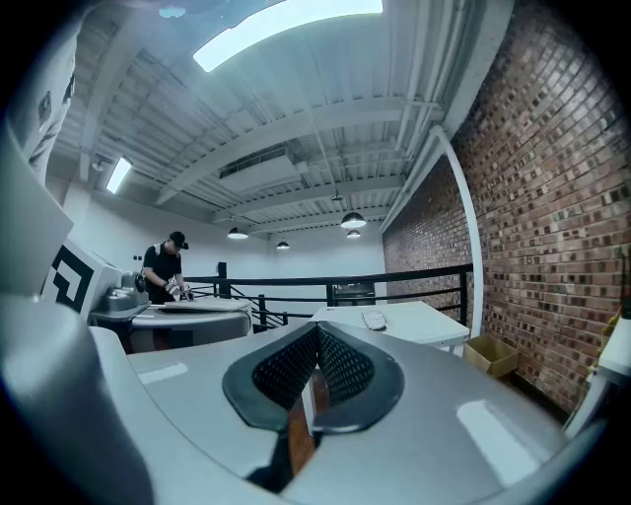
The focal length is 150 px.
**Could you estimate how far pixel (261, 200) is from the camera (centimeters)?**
379.7 cm.

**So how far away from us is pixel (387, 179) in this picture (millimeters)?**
3031 mm.

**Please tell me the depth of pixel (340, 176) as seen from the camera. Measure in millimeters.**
3110 mm.

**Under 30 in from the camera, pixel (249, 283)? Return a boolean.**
False

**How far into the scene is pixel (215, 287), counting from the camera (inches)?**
117.8 in.

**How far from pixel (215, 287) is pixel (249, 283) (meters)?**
2.030 m.

